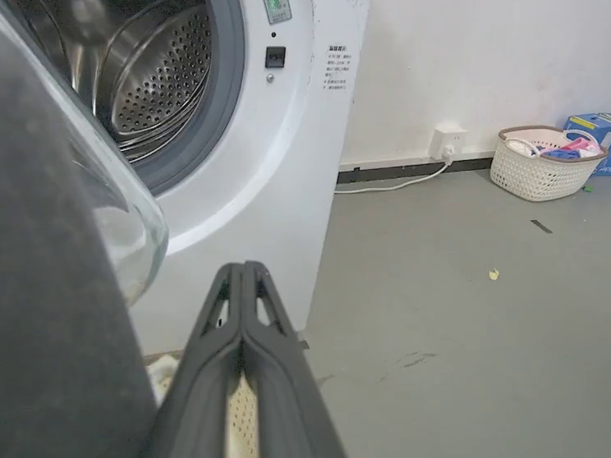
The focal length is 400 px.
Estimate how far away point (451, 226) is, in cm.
105.0
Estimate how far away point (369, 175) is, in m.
1.204
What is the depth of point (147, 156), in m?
0.483
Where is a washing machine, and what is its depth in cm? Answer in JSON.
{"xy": [152, 58], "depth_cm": 68.3}
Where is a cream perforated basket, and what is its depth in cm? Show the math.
Position in the image: (542, 177)
Edges: (493, 157), (593, 170)
Apparent span = sqrt((593 - 493)^2 + (170 - 157)^2) = 101 px
Real span ≈ 28.3 cm
Depth = focal length * real span / apparent span = 400 * 28.3 / 101 = 112.1 cm
